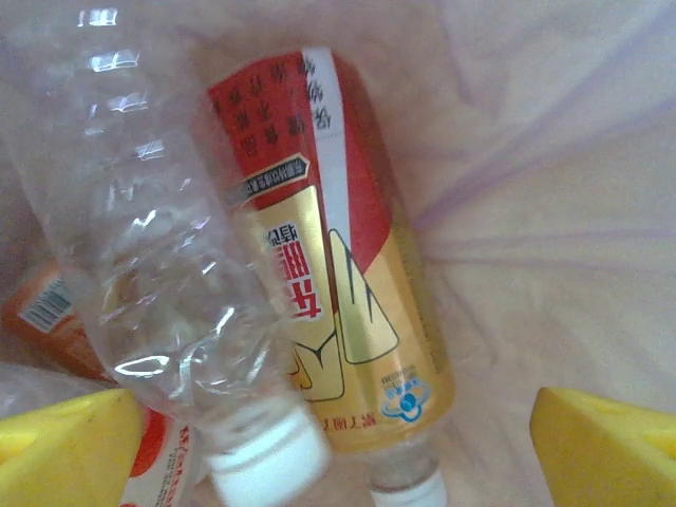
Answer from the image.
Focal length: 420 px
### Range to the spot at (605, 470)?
Approximately 0.069 m

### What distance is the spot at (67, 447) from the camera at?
Approximately 0.069 m

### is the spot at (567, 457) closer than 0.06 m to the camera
No

